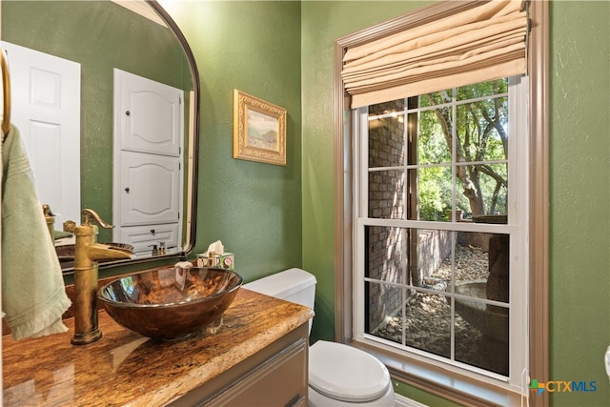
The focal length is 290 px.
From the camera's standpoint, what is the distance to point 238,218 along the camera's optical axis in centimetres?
162

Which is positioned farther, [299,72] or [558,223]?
[299,72]

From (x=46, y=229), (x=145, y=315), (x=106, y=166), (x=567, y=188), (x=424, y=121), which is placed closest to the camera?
(x=46, y=229)

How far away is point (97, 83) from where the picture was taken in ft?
3.34

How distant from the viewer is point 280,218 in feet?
6.18

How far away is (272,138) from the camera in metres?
1.79

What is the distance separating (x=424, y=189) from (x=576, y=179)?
2.20 ft

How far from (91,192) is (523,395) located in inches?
82.3

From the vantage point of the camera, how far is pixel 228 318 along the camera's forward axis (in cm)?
91

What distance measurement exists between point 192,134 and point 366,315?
60.6 inches

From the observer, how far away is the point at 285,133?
188cm

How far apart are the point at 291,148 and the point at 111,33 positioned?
3.64 ft

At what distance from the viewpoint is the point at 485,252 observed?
1579 millimetres

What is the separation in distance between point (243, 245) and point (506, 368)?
1.53 m

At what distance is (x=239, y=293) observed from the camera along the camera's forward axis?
1.18 metres

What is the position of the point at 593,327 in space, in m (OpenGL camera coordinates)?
(1.20, -0.51, -1.22)

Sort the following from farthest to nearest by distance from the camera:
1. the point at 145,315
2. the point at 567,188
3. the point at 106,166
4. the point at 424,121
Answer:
the point at 424,121, the point at 567,188, the point at 106,166, the point at 145,315

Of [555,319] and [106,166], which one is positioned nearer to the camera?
[106,166]

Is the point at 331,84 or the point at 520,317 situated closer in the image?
the point at 520,317

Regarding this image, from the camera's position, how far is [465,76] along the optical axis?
1.45m

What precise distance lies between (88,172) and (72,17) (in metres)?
0.51

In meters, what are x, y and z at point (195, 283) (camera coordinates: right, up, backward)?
(-0.37, -0.27, -1.00)

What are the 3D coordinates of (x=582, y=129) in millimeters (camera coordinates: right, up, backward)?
(1162, 311, -1225)
